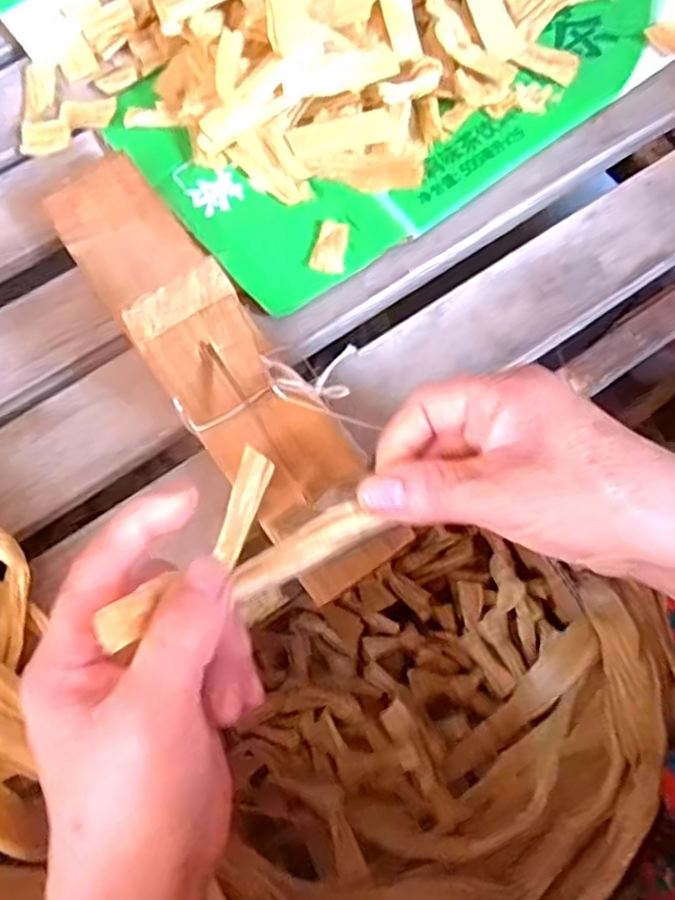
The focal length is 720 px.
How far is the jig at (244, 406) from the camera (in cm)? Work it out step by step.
Opposite edges: (84, 171), (370, 572)
Physical size ~ 23.2 cm
Size in pixels = sqrt((370 - 84)**2 + (572 - 171)**2) = 493 px
Distance from the camera = focal length * physical size / size in pixels = 720 * 23.2 / 493 = 33.9 cm
